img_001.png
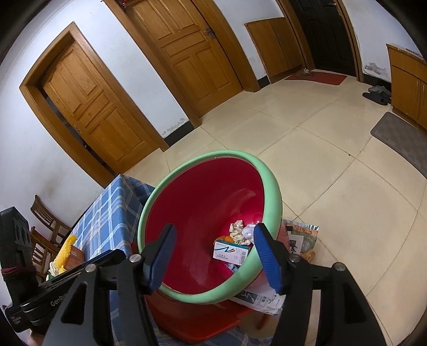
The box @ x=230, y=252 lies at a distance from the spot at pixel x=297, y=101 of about 147 cm.
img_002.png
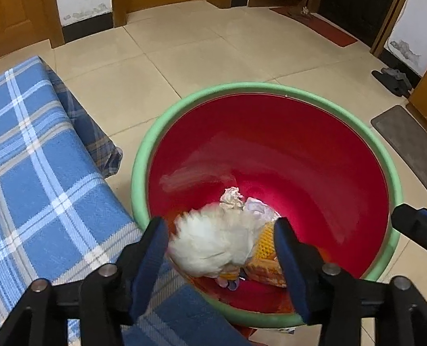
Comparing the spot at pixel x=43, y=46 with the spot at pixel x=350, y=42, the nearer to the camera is the spot at pixel x=43, y=46.
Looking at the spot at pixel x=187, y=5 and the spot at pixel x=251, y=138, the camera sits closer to the spot at pixel x=251, y=138.
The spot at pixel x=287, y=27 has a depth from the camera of 164 cm.
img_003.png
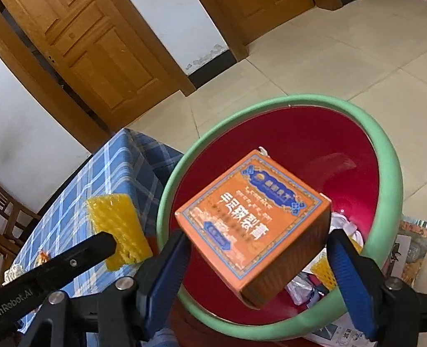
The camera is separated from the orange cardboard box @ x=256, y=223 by 9 cm.
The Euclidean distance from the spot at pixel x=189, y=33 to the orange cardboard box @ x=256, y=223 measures 172 cm.
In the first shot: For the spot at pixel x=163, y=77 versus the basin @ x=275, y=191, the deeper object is the spot at pixel x=163, y=77.
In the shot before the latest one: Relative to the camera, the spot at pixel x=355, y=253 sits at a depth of 22 cm.
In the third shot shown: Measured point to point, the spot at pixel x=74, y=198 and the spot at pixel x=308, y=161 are 41 cm apart.
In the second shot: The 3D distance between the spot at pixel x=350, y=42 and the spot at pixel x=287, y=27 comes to 64 cm.
